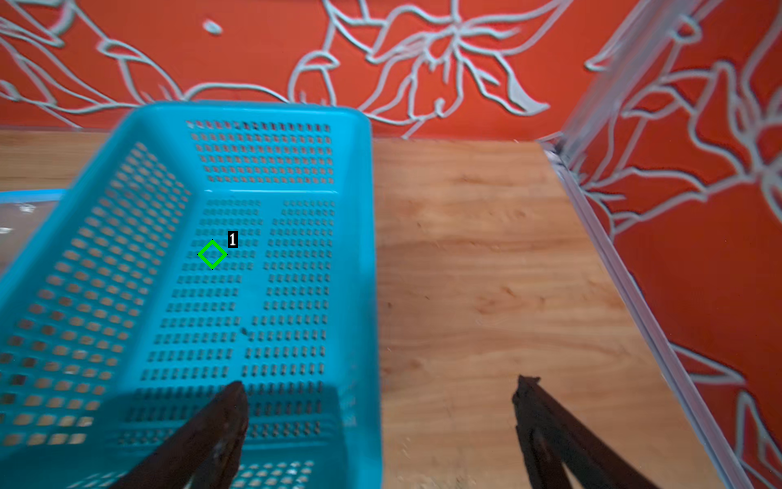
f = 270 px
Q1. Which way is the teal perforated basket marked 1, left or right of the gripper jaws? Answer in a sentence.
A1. With the gripper as reference, the teal perforated basket marked 1 sits to the left.

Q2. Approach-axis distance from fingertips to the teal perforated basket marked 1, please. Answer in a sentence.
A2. The axial distance from the jaws to the teal perforated basket marked 1 is 224 mm.

